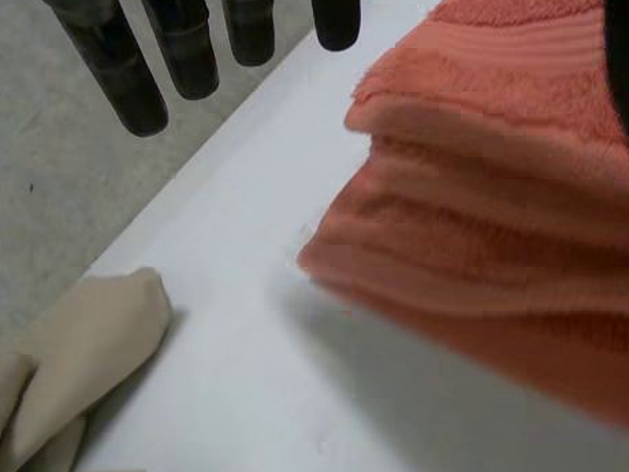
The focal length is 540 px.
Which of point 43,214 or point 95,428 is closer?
point 95,428

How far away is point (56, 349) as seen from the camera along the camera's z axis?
0.278 meters

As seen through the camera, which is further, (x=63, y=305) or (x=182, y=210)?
(x=182, y=210)

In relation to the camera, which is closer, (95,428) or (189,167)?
(95,428)

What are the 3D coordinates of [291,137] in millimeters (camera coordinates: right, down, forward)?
(-16, -73, 403)

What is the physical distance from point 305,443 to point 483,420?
0.062 meters

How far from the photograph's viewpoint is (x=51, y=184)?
1.972ft

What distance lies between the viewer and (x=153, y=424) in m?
0.248

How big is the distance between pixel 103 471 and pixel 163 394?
0.135ft

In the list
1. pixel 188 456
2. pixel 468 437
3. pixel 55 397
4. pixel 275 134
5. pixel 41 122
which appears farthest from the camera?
pixel 41 122

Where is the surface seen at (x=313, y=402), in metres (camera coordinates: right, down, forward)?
(0.000, 0.058, 0.184)

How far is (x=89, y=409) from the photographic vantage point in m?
0.299

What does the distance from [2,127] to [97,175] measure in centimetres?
10.0

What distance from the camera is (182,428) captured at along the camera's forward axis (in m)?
0.230

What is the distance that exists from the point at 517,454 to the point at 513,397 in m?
0.016

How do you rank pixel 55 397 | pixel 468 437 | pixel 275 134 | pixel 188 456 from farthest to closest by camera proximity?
pixel 275 134, pixel 55 397, pixel 188 456, pixel 468 437

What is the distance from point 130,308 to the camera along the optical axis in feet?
0.911

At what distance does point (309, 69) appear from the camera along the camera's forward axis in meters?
0.523

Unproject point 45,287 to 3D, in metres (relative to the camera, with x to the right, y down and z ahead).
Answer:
(-0.299, 0.059, 0.619)

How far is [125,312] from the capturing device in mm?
276

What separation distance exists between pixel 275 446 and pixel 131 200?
50.7 centimetres

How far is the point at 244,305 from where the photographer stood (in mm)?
269
